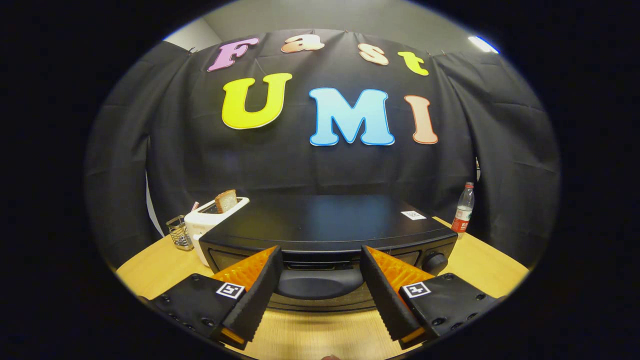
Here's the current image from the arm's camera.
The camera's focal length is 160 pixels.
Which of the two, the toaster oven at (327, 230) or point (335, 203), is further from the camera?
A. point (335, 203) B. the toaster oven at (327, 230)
A. point (335, 203)
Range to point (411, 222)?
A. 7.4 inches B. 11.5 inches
A. 7.4 inches
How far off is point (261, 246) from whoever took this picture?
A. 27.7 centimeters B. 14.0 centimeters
B. 14.0 centimeters
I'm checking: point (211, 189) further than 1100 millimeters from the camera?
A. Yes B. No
B. No
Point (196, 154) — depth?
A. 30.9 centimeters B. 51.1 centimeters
B. 51.1 centimeters
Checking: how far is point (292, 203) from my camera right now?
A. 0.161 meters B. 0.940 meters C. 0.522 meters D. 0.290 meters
D. 0.290 meters
